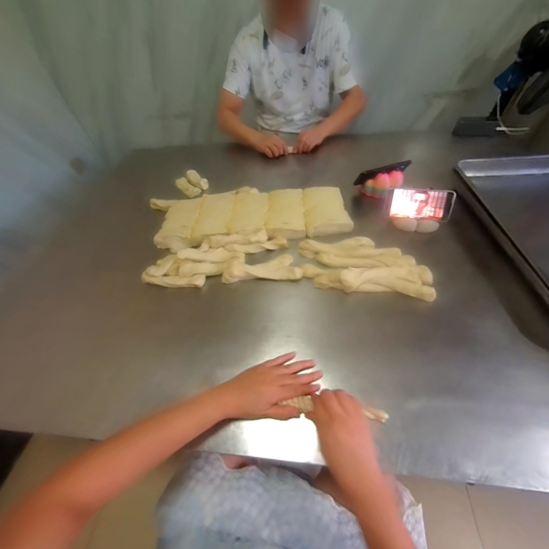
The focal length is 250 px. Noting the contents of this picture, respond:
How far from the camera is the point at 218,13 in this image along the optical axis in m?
1.172

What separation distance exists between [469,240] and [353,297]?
0.358 meters

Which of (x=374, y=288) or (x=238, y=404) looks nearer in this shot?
(x=238, y=404)

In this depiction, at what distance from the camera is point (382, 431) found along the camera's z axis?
1.238 ft

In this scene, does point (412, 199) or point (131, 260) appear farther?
point (131, 260)

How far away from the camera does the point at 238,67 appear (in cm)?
99.5

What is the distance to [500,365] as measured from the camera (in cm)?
40.6

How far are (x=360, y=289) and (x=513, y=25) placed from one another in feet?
5.144

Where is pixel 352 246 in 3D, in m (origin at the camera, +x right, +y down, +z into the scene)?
(0.184, -0.066, 0.583)

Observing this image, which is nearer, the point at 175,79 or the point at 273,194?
the point at 273,194

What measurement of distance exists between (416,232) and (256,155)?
69.1 cm

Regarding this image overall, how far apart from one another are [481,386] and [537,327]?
19.9cm

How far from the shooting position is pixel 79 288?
835 millimetres

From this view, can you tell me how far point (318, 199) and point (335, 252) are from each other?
0.216 m

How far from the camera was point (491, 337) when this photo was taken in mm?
437

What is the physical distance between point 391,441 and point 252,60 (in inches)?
52.37

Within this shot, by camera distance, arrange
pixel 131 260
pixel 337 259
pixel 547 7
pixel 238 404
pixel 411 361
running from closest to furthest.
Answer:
pixel 238 404
pixel 411 361
pixel 337 259
pixel 131 260
pixel 547 7

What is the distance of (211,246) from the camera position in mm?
643

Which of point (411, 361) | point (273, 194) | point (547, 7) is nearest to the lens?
point (411, 361)

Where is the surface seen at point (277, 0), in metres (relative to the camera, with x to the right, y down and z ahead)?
(0.011, -0.897, 0.810)

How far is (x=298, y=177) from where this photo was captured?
3.427 feet

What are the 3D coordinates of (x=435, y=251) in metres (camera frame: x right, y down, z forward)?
(0.404, -0.058, 0.621)

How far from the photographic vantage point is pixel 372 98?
4.367 ft
